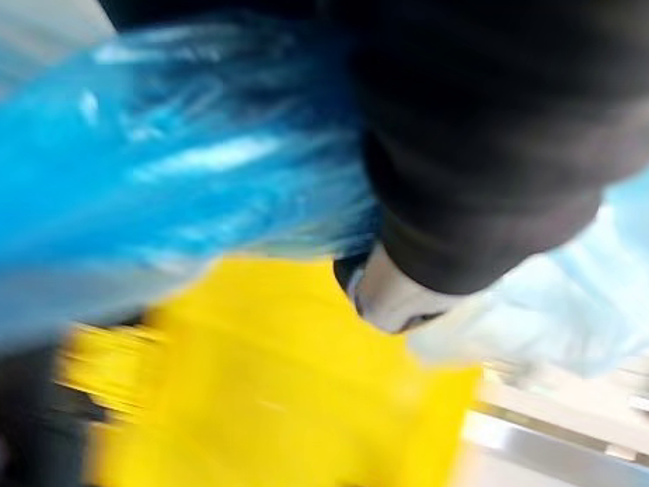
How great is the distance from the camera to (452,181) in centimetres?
6.1

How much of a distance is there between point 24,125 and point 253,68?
0.05 m

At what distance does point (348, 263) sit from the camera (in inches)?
4.73

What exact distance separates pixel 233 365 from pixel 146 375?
0.08 meters

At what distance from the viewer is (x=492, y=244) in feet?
0.23

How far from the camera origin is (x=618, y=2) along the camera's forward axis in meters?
0.04

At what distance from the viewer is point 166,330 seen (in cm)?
37.8

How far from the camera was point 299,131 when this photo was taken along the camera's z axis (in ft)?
0.30

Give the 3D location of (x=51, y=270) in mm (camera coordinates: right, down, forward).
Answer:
(-78, 8, 121)

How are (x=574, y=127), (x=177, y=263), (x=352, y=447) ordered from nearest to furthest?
(x=574, y=127) → (x=177, y=263) → (x=352, y=447)

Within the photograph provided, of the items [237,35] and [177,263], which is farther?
[177,263]

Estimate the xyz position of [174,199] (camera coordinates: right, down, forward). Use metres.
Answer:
(-0.036, -0.010, 0.104)

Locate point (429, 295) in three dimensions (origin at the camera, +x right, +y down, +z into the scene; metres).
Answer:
(0.022, 0.011, 0.088)

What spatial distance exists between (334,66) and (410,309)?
5.4 centimetres

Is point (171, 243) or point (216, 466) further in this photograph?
point (216, 466)

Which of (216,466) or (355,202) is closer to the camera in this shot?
(355,202)

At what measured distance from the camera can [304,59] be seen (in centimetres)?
8.5

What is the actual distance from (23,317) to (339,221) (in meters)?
0.12

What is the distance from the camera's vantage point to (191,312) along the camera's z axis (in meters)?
0.38

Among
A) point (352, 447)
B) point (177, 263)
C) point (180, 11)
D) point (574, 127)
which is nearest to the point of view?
point (574, 127)

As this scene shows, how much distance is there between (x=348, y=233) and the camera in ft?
0.36

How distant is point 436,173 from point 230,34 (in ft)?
0.16

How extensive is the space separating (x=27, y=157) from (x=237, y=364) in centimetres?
29.0
